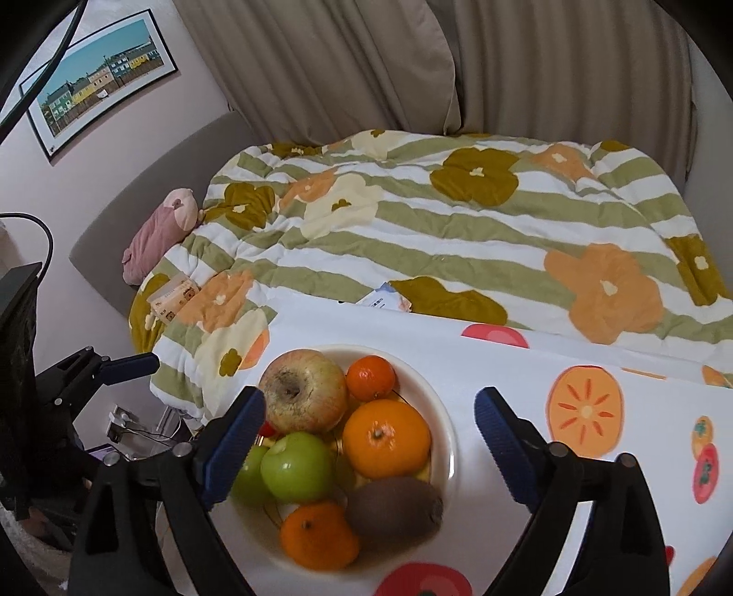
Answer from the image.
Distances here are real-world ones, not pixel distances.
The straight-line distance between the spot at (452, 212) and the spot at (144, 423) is 155.9 centimetres.
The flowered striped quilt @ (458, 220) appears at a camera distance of 61.1 centimetres.
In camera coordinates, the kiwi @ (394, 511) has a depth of 13.0 centimetres.
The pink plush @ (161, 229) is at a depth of 74.7 centimetres.
